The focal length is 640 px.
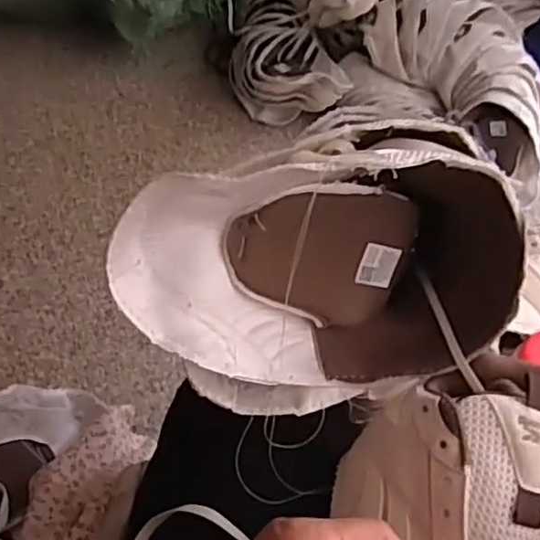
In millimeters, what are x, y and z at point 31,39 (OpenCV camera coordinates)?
(-518, -496, 1398)

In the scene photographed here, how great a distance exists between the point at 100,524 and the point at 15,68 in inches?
43.99

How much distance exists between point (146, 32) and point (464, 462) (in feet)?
3.833

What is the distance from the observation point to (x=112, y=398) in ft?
2.899

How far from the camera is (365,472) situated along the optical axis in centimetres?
37.7

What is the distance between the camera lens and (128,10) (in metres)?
1.246

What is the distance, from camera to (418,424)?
14.32 inches

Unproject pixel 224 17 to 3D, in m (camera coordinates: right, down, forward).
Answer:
(-0.105, -0.539, 1.458)

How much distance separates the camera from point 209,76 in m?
1.385

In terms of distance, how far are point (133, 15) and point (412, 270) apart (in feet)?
3.248

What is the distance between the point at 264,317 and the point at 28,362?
0.628m

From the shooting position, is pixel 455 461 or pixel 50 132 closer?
pixel 455 461

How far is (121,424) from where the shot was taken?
0.680m

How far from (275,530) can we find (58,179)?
3.167 ft

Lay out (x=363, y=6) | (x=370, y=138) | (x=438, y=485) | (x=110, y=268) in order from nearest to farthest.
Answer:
(x=110, y=268) < (x=438, y=485) < (x=370, y=138) < (x=363, y=6)

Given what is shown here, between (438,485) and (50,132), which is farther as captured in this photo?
(50,132)

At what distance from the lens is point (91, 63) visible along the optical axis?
1.365 metres

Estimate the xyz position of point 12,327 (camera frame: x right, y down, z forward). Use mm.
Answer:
(-391, 87, 934)

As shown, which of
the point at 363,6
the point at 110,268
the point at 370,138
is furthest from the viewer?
the point at 363,6

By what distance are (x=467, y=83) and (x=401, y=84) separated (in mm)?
108

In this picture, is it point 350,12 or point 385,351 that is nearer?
point 385,351

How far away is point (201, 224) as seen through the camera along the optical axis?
1.156ft

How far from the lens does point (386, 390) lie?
1.496 ft
